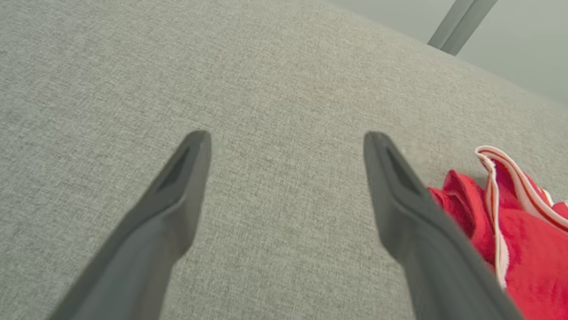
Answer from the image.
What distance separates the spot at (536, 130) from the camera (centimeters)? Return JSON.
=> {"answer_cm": 33.8}
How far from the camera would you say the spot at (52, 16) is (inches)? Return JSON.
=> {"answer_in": 9.1}
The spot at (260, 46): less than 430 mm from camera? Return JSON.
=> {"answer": true}
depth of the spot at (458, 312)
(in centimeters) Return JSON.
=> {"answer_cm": 6.8}
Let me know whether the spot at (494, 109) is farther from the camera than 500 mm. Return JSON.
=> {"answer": false}
